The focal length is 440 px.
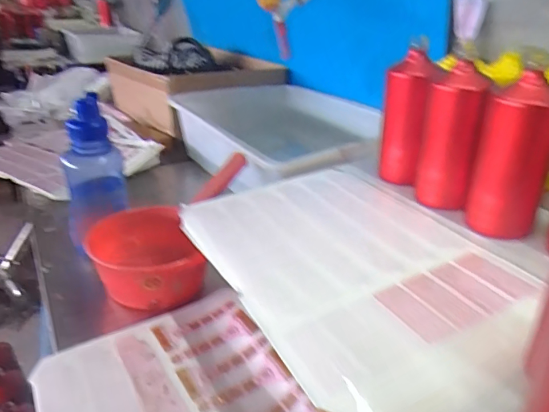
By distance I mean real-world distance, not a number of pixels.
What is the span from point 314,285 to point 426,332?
118 mm

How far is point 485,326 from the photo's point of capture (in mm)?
404

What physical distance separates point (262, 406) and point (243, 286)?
0.128 meters

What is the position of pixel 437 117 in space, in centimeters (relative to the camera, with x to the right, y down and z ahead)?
(21.7, -11.7, 58.4)

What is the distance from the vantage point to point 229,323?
56.8cm

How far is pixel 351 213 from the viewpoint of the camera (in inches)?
24.14

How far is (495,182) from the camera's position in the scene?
529 millimetres

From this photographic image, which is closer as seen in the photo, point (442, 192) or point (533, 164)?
point (533, 164)

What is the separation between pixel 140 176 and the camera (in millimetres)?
1034

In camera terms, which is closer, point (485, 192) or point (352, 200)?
point (485, 192)

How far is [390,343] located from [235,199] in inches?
13.34

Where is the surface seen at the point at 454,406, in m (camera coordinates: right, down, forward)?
(0.136, 0.151, 0.332)

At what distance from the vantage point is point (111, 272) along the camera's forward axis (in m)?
0.553

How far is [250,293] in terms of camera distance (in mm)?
457

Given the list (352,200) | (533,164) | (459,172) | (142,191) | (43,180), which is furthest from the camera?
(142,191)

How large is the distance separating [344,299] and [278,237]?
0.145 metres

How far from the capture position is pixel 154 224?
69.3 cm

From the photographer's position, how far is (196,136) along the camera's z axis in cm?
111.5

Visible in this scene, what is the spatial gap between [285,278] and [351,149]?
1.406 feet

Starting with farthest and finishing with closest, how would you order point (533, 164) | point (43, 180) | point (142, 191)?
point (142, 191) → point (43, 180) → point (533, 164)

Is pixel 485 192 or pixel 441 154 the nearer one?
pixel 485 192

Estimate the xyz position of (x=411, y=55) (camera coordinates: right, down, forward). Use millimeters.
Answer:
(199, -219, 641)

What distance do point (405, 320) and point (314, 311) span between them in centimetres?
8.6
